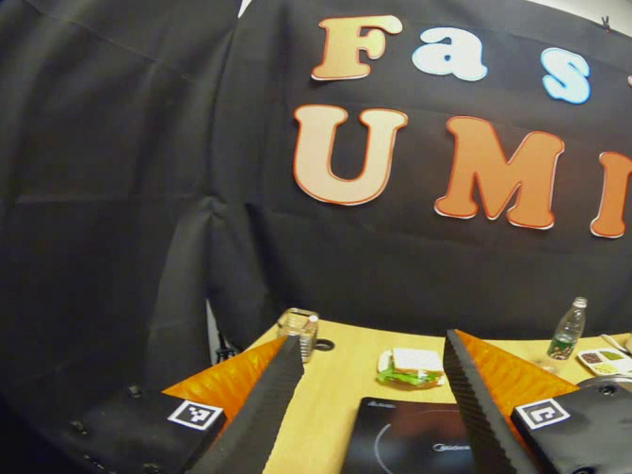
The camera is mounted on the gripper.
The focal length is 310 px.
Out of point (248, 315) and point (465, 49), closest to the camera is point (465, 49).
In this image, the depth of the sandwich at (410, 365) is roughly 548 millimeters.
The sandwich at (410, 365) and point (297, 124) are 804 millimeters apart.
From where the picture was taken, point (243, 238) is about 957 millimeters away.
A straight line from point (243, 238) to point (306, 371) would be 526 millimeters long.
